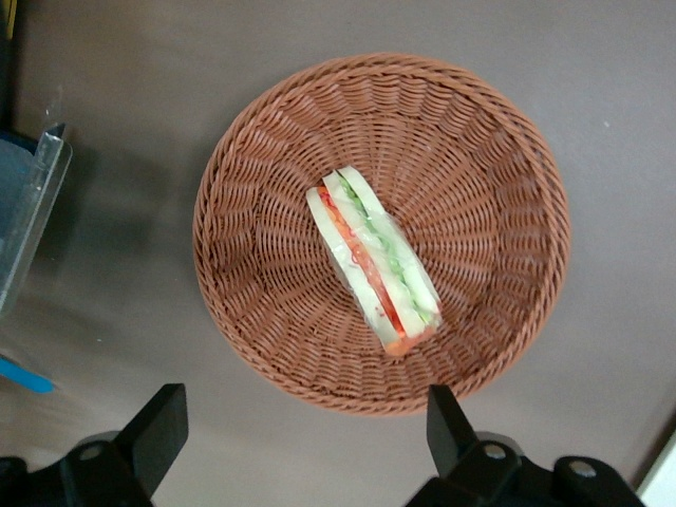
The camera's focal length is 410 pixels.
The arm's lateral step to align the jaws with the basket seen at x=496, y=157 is 0.134 m right.
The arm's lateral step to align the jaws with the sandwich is 0.034 m right.
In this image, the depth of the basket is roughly 0.316 m.
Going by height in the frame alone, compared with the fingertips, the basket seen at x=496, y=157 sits higher.
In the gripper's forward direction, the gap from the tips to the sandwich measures 0.127 m.
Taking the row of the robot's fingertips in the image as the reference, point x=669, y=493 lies below it.
